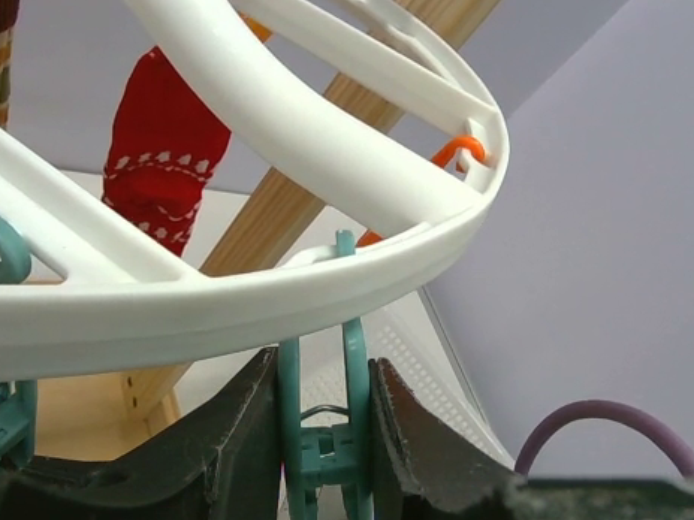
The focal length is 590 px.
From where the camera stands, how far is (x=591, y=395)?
2.657 ft

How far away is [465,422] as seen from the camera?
0.742 metres

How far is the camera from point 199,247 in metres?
0.773

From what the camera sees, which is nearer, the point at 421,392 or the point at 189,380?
the point at 189,380

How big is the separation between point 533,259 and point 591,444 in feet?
0.925

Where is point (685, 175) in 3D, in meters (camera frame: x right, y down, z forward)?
(0.424, -0.106, 0.740)

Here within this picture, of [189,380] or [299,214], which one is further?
[189,380]

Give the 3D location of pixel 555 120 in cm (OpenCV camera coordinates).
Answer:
(31.1, -20.8, 89.0)

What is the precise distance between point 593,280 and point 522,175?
203mm

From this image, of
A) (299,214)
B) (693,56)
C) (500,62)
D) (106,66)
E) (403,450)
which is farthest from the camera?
(500,62)

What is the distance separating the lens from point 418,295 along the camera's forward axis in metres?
1.003

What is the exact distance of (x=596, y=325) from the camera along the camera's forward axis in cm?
81.5

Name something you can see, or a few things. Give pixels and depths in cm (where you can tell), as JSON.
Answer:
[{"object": "smooth white plastic ring hanger", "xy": [320, 286]}, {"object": "teal plastic clip", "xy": [320, 457], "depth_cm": 12.3}]

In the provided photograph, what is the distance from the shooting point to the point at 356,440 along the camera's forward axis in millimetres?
123

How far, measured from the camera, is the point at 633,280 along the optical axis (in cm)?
78.0

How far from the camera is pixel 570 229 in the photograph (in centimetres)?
85.7

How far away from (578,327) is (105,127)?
67.6 centimetres

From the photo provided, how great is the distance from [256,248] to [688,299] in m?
0.583
